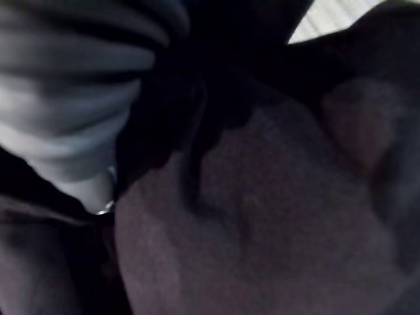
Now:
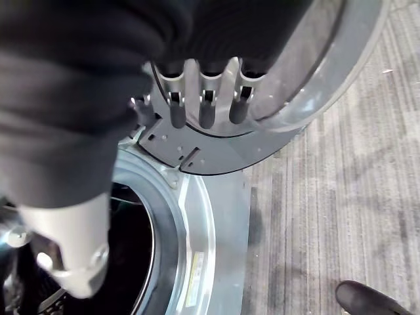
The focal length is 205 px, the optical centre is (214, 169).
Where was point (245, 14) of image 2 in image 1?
on the gripper
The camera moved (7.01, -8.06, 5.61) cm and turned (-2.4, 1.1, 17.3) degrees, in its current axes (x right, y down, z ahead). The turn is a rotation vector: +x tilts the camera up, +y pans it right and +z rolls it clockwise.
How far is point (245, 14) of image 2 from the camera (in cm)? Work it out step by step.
In image 1: it moves with the camera, so can't triangulate
Depth ≈ 5.5 cm
